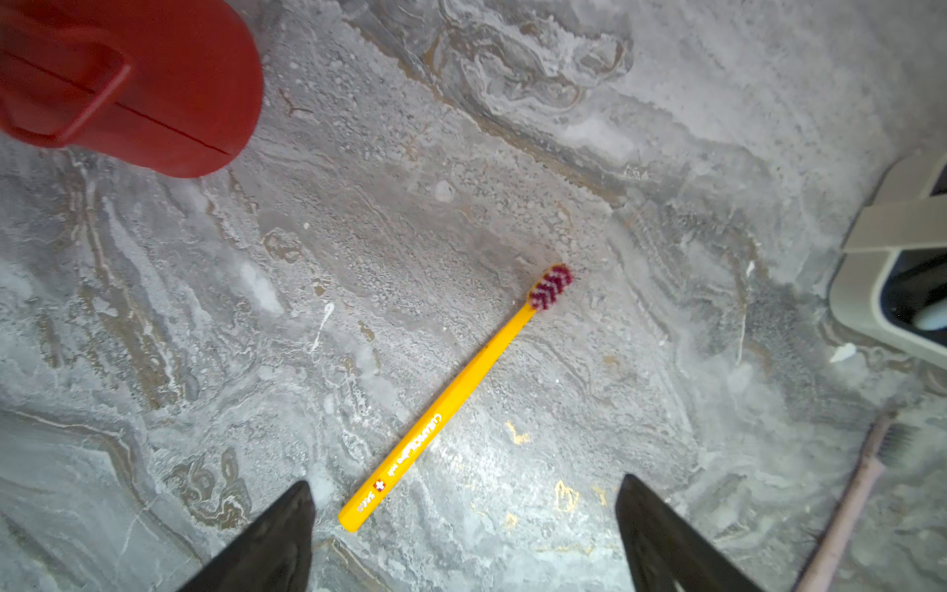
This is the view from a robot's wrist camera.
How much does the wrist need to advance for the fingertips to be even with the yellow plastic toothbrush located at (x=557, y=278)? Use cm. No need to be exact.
9 centimeters
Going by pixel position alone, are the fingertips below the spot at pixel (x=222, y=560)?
no
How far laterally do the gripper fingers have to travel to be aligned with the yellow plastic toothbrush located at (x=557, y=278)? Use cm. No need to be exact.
5 centimeters right
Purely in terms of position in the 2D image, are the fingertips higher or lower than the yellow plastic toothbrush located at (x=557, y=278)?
lower
